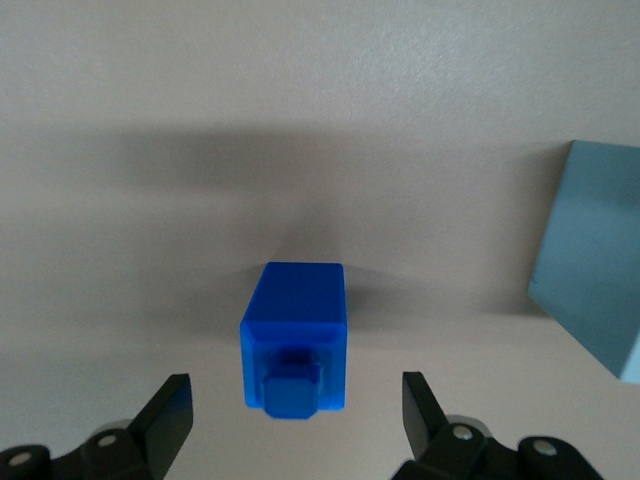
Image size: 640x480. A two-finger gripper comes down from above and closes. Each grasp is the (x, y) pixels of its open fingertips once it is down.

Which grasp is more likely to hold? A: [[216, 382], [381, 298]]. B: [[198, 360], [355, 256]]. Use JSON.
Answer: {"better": "A", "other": "slips"}

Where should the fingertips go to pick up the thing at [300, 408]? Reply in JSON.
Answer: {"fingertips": [[223, 342], [370, 350]]}

